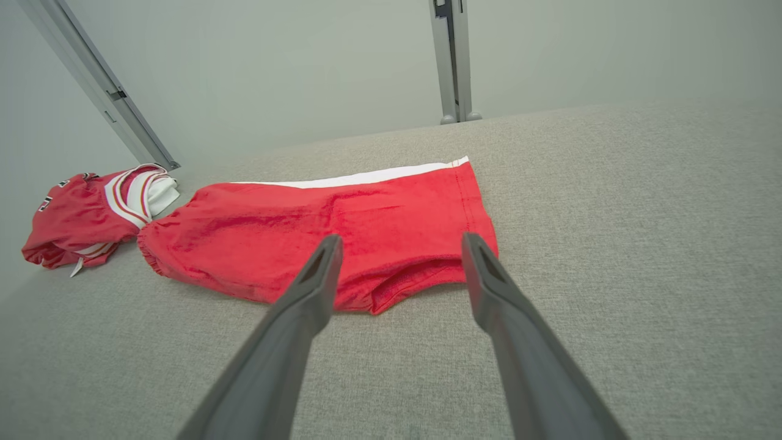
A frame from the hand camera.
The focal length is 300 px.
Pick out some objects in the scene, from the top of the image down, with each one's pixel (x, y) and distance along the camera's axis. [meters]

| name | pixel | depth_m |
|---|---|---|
| red and white jersey | [85, 217] | 0.359 |
| red cloth | [401, 236] | 0.244 |

